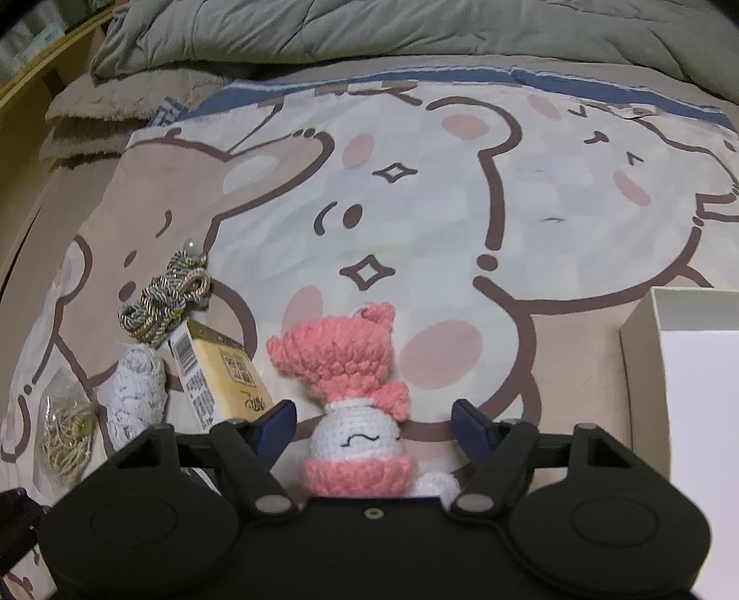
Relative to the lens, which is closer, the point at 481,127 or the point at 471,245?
the point at 471,245

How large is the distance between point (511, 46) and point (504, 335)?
499 mm

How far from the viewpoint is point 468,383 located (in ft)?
0.625

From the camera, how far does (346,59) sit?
45.3 cm

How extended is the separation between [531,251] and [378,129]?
0.193 metres

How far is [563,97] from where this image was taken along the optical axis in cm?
28.9

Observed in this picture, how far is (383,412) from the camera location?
0.162 metres

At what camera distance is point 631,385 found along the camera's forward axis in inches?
6.41

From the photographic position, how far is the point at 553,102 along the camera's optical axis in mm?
288

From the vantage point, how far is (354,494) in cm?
13.7

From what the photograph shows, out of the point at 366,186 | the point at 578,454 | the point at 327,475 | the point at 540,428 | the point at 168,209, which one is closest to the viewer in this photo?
the point at 578,454

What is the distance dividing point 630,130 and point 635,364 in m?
0.292

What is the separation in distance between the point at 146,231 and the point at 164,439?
0.350 meters

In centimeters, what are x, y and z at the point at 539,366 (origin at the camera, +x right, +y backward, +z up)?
(9.6, -18.8, -2.7)

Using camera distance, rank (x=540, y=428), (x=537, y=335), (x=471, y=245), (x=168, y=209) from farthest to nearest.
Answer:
(x=168, y=209), (x=471, y=245), (x=537, y=335), (x=540, y=428)

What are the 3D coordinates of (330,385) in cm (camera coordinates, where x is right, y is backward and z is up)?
(-2.3, -16.5, -3.1)

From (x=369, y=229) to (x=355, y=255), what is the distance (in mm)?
25

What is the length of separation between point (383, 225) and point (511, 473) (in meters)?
0.214

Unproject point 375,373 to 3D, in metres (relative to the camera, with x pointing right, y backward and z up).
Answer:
(-0.001, -0.174, -0.026)

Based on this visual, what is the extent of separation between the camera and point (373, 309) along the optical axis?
0.689 ft

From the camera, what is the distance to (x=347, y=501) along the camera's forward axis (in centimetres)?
5.8

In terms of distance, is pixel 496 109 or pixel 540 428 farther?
pixel 496 109

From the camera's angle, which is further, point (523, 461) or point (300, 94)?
point (300, 94)
